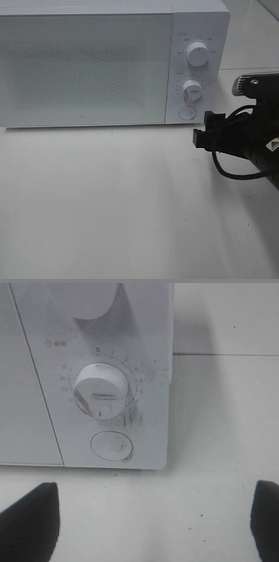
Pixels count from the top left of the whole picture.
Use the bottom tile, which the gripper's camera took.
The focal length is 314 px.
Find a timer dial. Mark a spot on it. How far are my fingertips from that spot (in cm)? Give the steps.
Where the fingertips would meet: pixel (155, 503), depth ~ 12.0 cm
Timer dial: pixel (101, 390), depth ~ 21.5 cm
Forward = object depth - fingertip depth = 21.5 - 12.0 = 9.5 cm
Right of the fingertips ~ -3.7 cm
Down from the fingertips ~ -5.3 cm
Total distance = sqrt(forward**2 + right**2 + down**2) = sqrt(9.5**2 + (-3.7)**2 + (-5.3)**2) = 11.5 cm
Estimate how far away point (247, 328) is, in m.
0.579
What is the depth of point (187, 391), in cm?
42.3
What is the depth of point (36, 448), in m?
0.281
